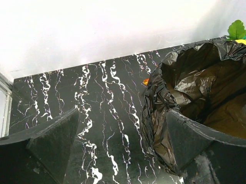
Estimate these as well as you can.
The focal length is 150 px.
Q: Estimate the true distance between the bag at pixel <169, 96> and the bin at pixel <203, 86>.
A: 19.9 cm
Q: How far is the bin at pixel <203, 86> from where the picture was taken?
A: 37.5 cm
Q: From the camera, how far is point <239, 85>?
A: 31.6 cm
Q: Point <31, 143> and the bag at pixel <169, 96>: which one is nearer to the camera?
A: point <31, 143>
Q: Let me know the depth of point <155, 45>.
A: 65.4 cm
Q: depth check: point <20, 33> vs point <174, 146>, which is farther
A: point <20, 33>
Q: depth of point <13, 66>
A: 52.6 cm
Q: Distance of point <64, 129> relative to point <13, 66>?
A: 55.1 cm
